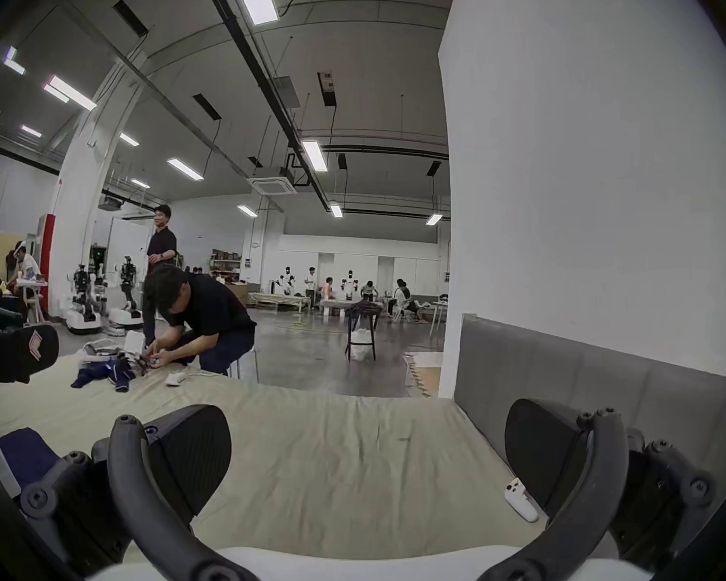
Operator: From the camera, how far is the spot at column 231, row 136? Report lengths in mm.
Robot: approx. 5850 millimeters
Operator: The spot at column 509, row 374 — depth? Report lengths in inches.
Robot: approx. 22.8 inches
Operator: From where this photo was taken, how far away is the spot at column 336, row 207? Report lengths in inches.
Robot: approx. 311.6 inches
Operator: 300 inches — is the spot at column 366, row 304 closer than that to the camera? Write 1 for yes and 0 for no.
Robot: 1
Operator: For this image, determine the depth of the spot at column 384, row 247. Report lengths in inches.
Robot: approx. 343.9 inches
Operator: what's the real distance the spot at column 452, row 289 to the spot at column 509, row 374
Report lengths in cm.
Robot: approx. 86.8 centimeters
